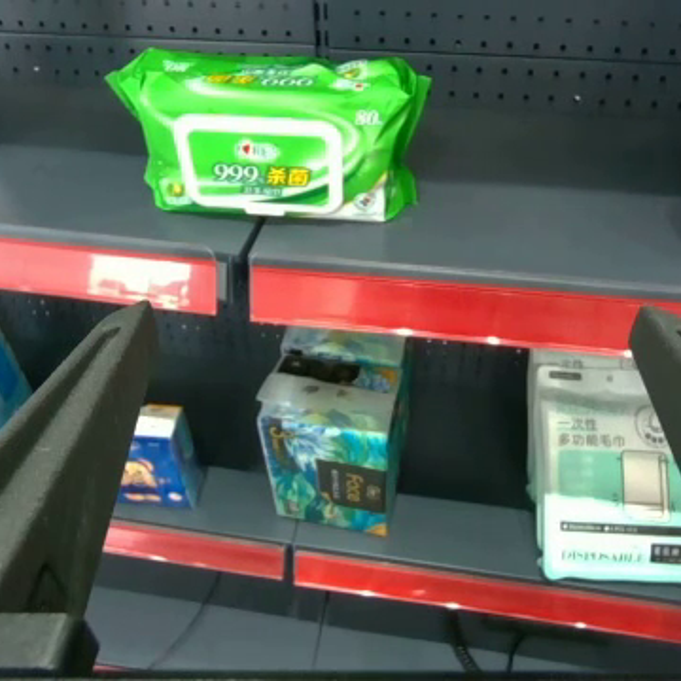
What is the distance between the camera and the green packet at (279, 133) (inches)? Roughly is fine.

16 in from the camera.

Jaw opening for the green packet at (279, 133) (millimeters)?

Approximately 111 mm.

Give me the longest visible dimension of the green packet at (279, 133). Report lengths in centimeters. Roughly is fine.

I'd say 18 cm.

